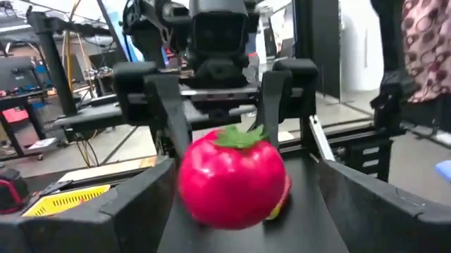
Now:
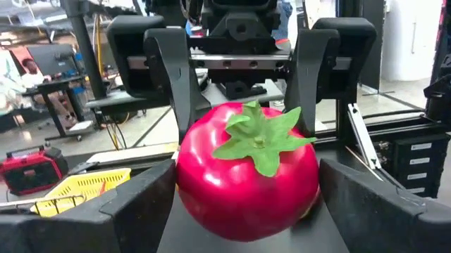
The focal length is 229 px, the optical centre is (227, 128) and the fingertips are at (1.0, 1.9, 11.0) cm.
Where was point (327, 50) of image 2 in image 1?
[284, 85]
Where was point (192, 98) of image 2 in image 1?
[185, 126]
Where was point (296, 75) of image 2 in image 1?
[262, 104]
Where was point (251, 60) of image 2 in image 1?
[228, 93]
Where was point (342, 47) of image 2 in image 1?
[296, 80]
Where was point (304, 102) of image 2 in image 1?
[268, 124]
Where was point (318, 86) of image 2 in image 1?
[279, 111]
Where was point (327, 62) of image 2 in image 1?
[285, 93]
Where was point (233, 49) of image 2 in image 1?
[213, 84]
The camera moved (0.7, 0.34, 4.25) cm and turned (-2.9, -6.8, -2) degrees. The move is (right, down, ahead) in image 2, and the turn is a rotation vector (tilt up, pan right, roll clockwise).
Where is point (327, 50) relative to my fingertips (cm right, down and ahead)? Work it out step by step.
In image 1: (284, 85)
Lens distortion: small, but there's too little parallax to triangulate reliably
Depth by eye ≈ 14.9 cm
Right of the camera ≈ 6.6 cm
Down from the camera ≈ -5.2 cm
Offset = (right, down, depth) − fingertips = (6.6, -5.2, 14.9) − (1.0, 1.9, 11.0) = (5.6, -7.1, 3.9) cm
If I closed now, would that point be between the fingertips? no
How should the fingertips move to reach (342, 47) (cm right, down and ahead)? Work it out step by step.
In image 1: (296, 80)
Lens distortion: small
Corrected for the turn = (296, 80) rotated by (2.9, 6.8, 2) degrees = (330, 68)
Disparity in y = 68 − 47 = 21 px
Pixels from centre = 68 − 128 = -60 px
Depth = (focal length × move down − pixels from centre × move ahead) / disparity = (229 × 0.34 − (-60) × 4.25) / 21 = (77.86 − (-255)) / 21 = 332.86 / 21 = 15.9 cm
Right of the camera = (x − centre x) × depth / focal length = (342 − 227) × 15.9 / 229 = 8.0 cm
Down from the camera = (y − centre y) × depth / focal length = (47 − 128) × 15.9 / 229 = -5.6 cm
Offset = (right, down, depth) − fingertips = (8.0, -5.6, 15.9) − (1.0, 1.9, 11.0) = (7.0, -7.5, 4.9) cm
If I closed now, would that point be between the fingertips? no
